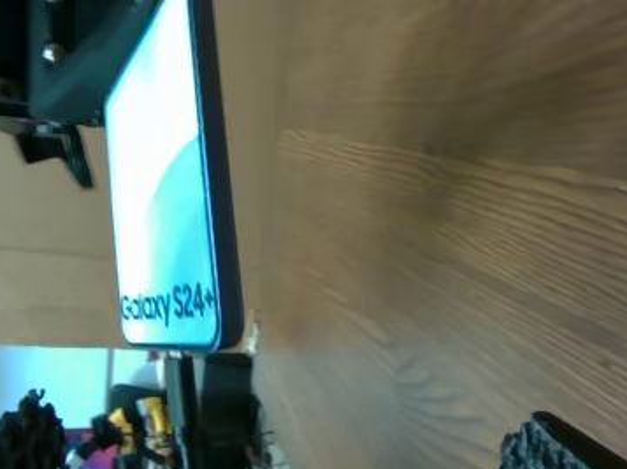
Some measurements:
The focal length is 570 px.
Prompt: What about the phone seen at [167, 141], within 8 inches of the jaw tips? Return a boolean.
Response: True

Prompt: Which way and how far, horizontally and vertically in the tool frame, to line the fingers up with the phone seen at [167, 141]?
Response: Left by 1.5 inches, up by 1.0 inches

